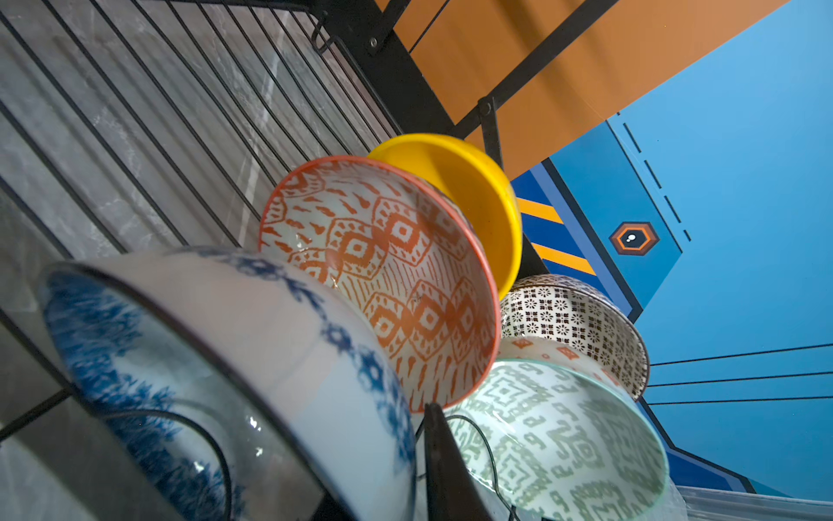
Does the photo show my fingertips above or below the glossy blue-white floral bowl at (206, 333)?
below

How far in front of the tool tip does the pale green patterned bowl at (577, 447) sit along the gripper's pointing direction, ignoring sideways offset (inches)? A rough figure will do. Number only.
2

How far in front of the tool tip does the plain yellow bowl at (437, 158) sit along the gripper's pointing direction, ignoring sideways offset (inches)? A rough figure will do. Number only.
4

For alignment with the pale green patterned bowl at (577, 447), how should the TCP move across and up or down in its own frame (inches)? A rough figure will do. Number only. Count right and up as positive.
(5, -4)

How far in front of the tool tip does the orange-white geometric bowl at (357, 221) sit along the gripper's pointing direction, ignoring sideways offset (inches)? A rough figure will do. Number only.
3

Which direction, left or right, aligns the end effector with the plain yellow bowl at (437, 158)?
right

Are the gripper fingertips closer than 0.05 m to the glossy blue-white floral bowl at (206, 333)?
no

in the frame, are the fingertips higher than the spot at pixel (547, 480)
yes

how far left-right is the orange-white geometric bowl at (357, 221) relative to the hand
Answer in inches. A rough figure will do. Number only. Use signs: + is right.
-1

